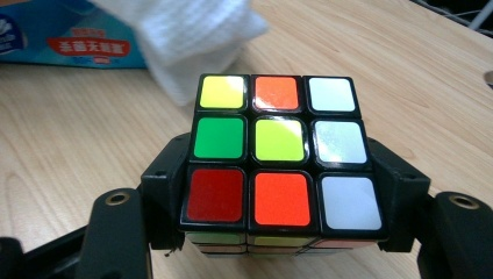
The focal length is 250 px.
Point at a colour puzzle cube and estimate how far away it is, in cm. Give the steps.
Position in the image: (281, 199)
Endpoints: (188, 165), (371, 165)
Size in pixels = 371 - 188 = 183 px
Real size ~ 4.8 cm
Depth = focal length * real size / size in pixels = 250 * 4.8 / 183 = 6.6 cm
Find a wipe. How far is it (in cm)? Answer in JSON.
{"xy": [192, 31], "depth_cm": 14.7}
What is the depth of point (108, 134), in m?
0.17
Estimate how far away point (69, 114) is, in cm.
18.2
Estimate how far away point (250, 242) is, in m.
0.07
